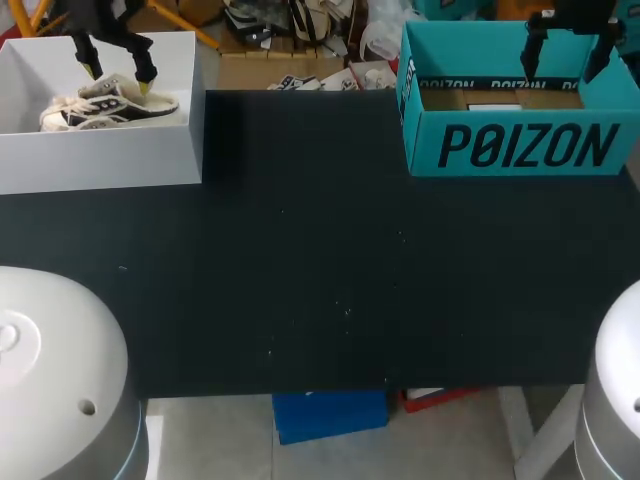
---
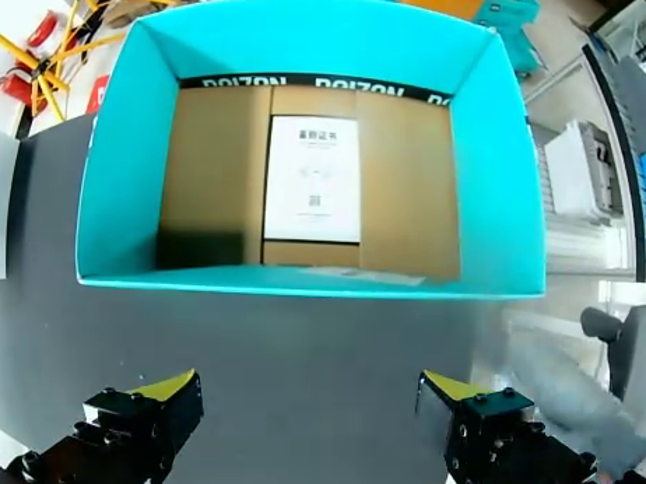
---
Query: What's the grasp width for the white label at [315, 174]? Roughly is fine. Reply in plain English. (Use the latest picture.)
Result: Roughly 11 cm.
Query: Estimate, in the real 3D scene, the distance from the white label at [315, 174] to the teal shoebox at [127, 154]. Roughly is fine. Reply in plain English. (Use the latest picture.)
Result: The distance is about 22 cm.
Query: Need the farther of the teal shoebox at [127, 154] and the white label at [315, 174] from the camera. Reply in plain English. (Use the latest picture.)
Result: The white label, by depth.
